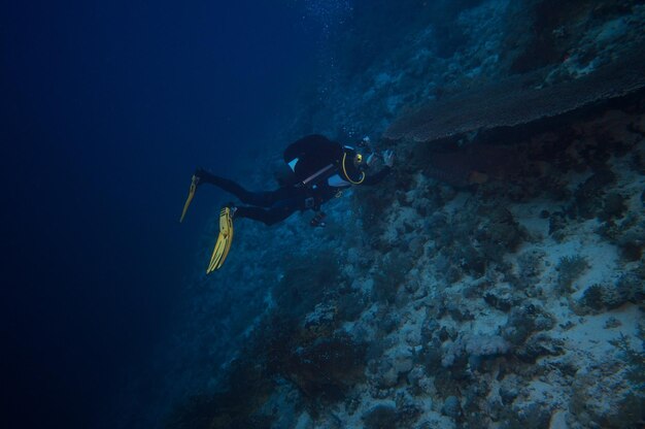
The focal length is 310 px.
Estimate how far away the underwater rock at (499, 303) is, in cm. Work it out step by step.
Opposite edges: (483, 297), (512, 305)
Actual size ~ 40.6 cm
Size in pixels = sqrt((512 - 483)**2 + (305 - 297)**2) = 30 px
Distance from the camera = focal length * actual size / size in pixels = 310 * 40.6 / 30 = 419.5 cm
